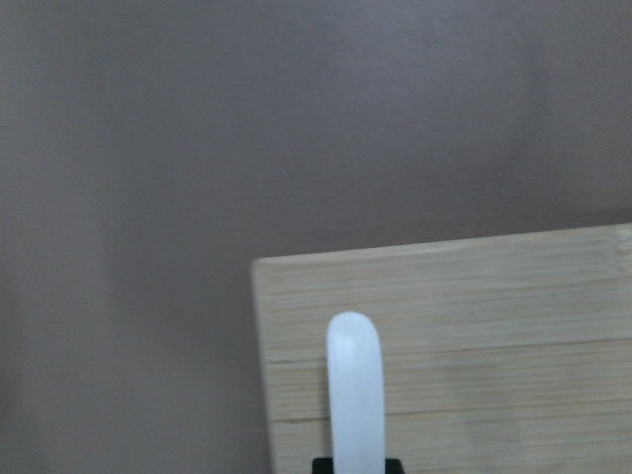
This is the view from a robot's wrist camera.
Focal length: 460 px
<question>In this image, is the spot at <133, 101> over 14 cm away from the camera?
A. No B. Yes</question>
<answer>B. Yes</answer>
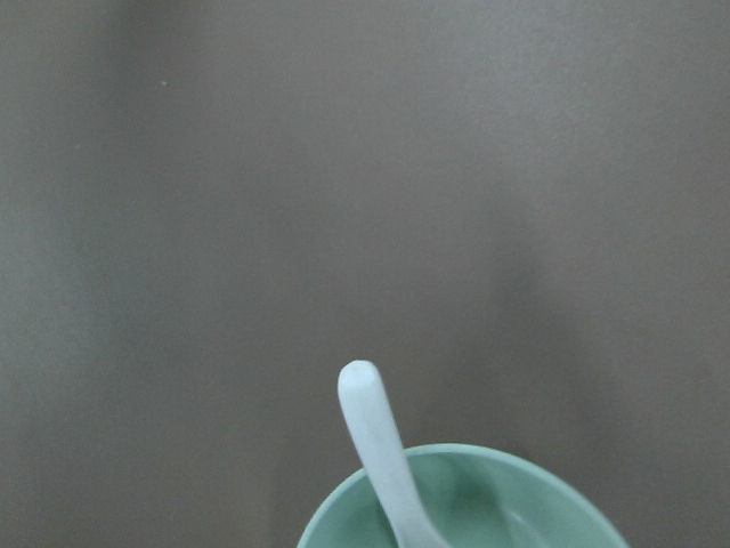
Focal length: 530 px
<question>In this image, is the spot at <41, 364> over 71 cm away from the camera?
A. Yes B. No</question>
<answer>B. No</answer>
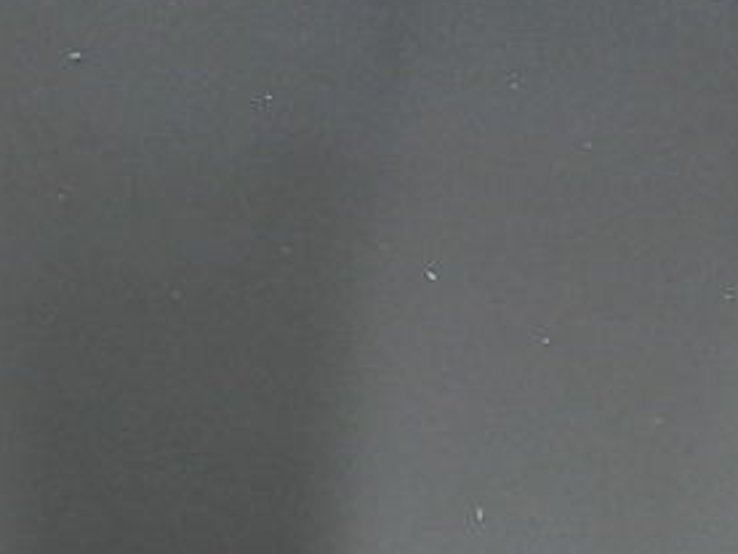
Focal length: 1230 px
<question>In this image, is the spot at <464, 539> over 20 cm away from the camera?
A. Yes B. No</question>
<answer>A. Yes</answer>
